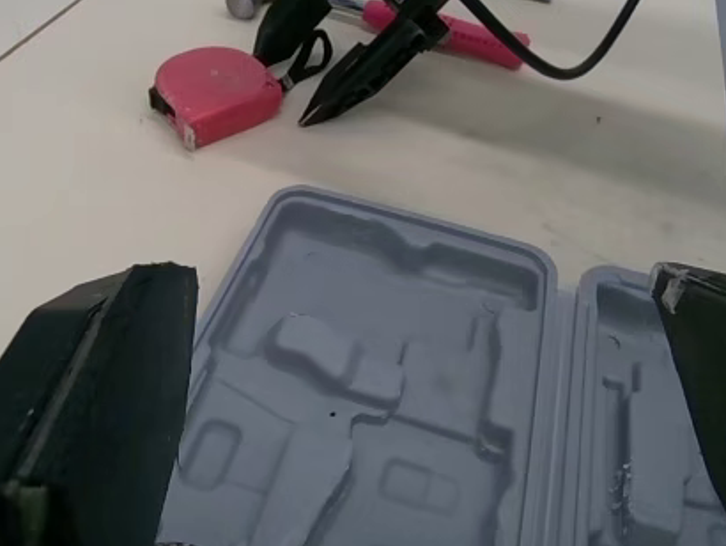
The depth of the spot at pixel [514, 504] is 213 mm.
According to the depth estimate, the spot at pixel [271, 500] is 208 mm from the camera.
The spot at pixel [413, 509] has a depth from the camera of 223 mm.
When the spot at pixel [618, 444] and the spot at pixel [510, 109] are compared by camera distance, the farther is the spot at pixel [510, 109].
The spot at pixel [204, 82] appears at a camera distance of 340 mm.
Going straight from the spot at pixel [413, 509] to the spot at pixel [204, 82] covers 226 mm.
